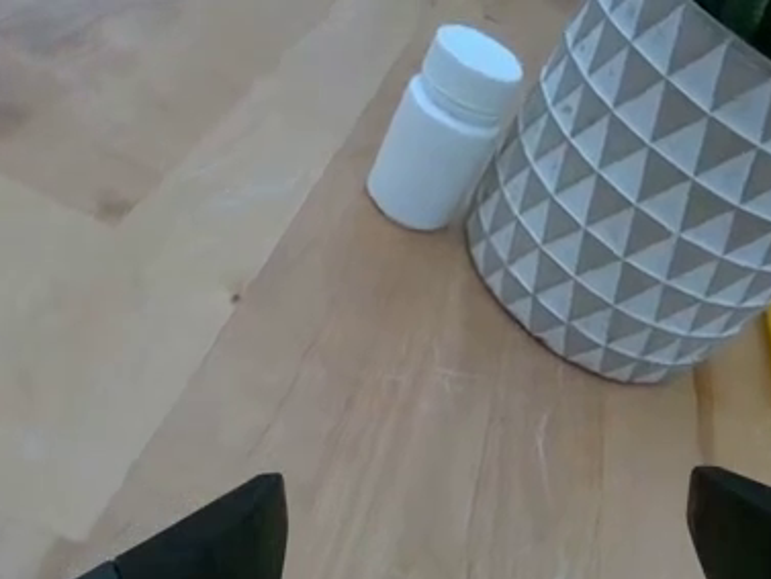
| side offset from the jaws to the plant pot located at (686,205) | 74 mm to the right |
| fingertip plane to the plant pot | 120 mm |
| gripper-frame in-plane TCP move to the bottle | 5 mm to the left, then 59 mm up |
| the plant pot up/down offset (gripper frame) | 34 mm up |
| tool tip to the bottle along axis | 162 mm |
